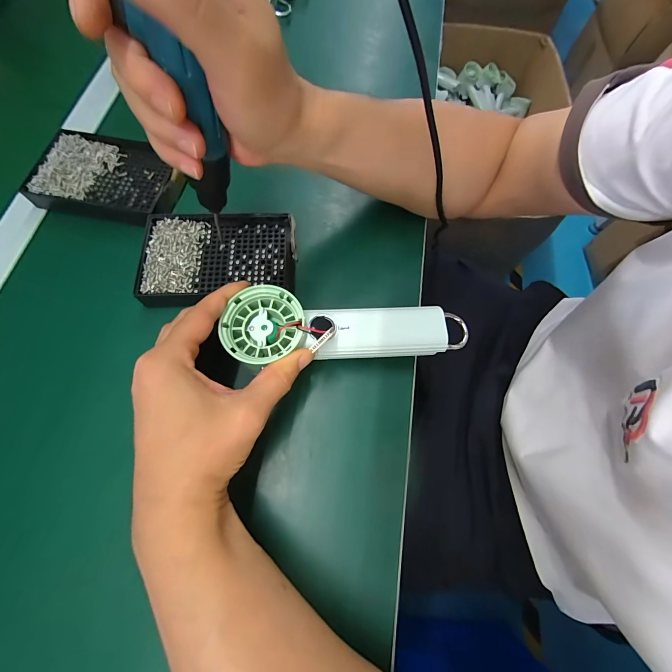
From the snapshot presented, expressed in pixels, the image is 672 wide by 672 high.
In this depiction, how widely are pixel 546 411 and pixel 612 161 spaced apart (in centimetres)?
22.4

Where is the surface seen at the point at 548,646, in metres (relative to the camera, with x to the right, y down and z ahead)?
(0.481, 0.701, 0.725)

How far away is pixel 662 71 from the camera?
0.663ft

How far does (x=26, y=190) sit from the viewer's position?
1.040 ft

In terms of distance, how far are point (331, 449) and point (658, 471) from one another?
21.6 centimetres

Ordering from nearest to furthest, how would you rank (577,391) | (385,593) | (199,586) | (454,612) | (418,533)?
(199,586) → (385,593) → (577,391) → (418,533) → (454,612)

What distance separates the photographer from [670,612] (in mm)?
156

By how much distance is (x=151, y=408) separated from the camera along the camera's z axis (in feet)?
0.59

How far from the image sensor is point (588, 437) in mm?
278

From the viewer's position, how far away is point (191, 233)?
310 mm

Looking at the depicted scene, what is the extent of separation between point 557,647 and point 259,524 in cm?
92.4

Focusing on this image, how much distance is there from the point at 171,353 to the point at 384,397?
0.17m

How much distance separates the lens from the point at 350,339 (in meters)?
0.25

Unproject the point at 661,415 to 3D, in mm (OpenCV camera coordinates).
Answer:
(193, 47, 187)

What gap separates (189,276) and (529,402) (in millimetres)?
363

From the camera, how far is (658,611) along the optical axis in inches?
6.29

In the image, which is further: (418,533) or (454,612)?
(454,612)

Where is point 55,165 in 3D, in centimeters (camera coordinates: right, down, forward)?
(-28.8, -17.5, 32.9)

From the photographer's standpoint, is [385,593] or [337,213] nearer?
[385,593]

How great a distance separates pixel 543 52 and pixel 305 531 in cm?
147.2

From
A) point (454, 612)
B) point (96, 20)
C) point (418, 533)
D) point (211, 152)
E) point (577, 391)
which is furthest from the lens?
point (454, 612)

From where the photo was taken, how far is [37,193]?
0.32m
